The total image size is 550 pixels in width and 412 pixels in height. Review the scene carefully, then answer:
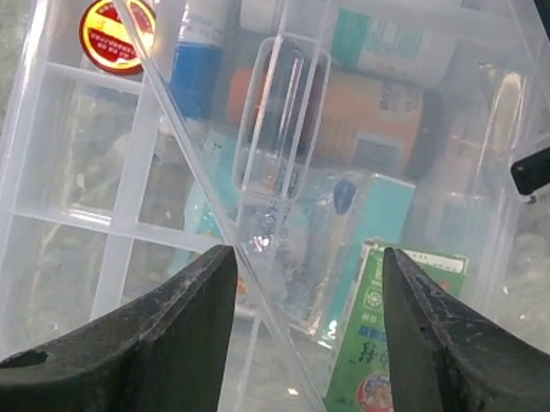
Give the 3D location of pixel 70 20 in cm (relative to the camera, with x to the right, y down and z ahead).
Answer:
(-6.2, -5.7, 17.6)

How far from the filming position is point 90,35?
17.8 centimetres

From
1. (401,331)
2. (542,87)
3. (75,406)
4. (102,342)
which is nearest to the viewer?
(75,406)

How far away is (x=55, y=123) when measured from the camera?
186 millimetres

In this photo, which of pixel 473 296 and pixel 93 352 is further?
pixel 473 296

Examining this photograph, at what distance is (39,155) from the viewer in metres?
0.184

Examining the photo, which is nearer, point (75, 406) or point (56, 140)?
point (75, 406)

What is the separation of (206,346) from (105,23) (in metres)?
0.110

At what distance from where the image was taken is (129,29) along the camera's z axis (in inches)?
7.06

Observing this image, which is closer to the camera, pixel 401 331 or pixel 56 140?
pixel 401 331

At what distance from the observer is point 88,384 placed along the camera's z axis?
2.69 inches

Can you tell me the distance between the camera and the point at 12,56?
0.980 feet

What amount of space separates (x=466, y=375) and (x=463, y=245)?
12.4cm

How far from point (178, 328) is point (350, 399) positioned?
96mm

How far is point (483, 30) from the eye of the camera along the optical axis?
176mm

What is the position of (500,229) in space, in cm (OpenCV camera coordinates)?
(7.4, 0.8, 17.8)

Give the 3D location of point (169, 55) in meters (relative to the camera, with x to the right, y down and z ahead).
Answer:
(-0.033, -0.048, 0.180)

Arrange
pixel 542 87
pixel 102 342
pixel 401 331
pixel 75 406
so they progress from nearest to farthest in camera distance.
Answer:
pixel 75 406 < pixel 102 342 < pixel 401 331 < pixel 542 87

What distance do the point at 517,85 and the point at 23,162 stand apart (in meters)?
0.159

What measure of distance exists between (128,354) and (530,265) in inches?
10.61

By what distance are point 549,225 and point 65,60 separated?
0.829 ft

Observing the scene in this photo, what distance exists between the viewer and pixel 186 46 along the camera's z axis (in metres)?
0.179

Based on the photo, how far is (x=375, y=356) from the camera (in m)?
0.176
